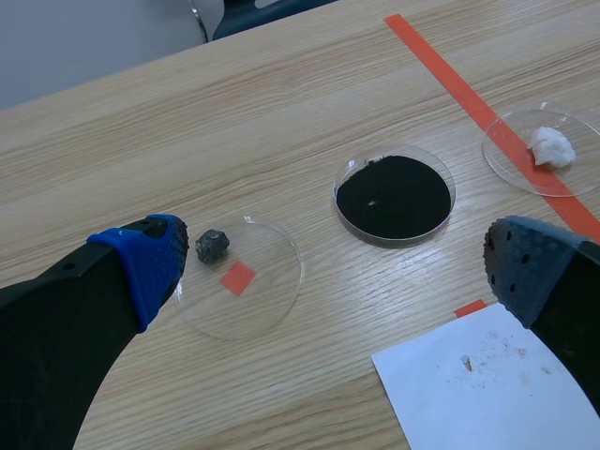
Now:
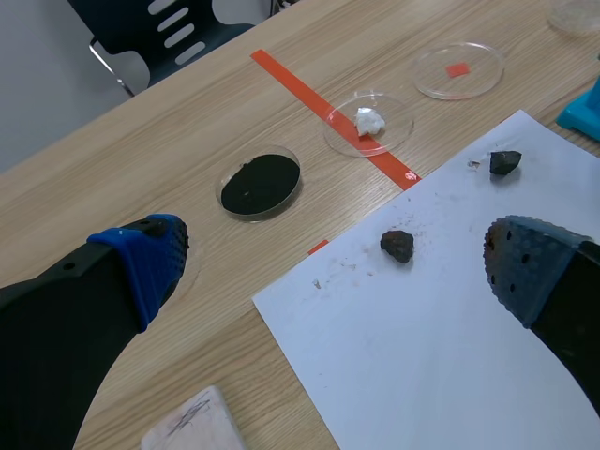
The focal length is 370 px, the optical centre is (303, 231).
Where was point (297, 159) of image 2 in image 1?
[445, 174]
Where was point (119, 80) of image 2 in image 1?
[194, 9]
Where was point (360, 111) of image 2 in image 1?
[543, 131]
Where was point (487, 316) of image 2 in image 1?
out of view
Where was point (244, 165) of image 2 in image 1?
[370, 163]
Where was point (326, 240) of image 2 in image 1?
[482, 301]
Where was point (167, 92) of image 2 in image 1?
[272, 40]
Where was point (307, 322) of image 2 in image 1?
[451, 417]
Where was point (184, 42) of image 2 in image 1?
out of view
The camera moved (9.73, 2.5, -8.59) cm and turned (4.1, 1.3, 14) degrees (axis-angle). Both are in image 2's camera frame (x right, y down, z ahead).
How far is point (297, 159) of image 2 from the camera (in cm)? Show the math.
In image 1: (445, 174)
Lens distortion: small
Corrected for the turn = (445, 174) rotated by (-4.1, -1.3, -14) degrees = (420, 170)
Parallax in x = 420 − 297 = 123 px
Pixels from centre = 420 − 303 = 117 px
Depth = (focal length × move right − pixels from centre × move ahead) ÷ parallax = (370 × 9.73 − 117 × (-8.59)) ÷ 123 = (3600.1 − (-1005.03)) ÷ 123 = 4605.13 ÷ 123 = 37.4 cm
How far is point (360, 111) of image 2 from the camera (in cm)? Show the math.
In image 1: (543, 131)
Lens distortion: small
Corrected for the turn = (543, 131) rotated by (-4.1, -1.3, -14) degrees = (499, 108)
Parallax in x = 499 − 360 = 139 px
Pixels from centre = 499 − 303 = 196 px
Depth = (focal length × move right − pixels from centre × move ahead) ÷ parallax = (370 × 9.73 − 196 × (-8.59)) ÷ 139 = (3600.1 − (-1683.64)) ÷ 139 = 5283.74 ÷ 139 = 38.0 cm
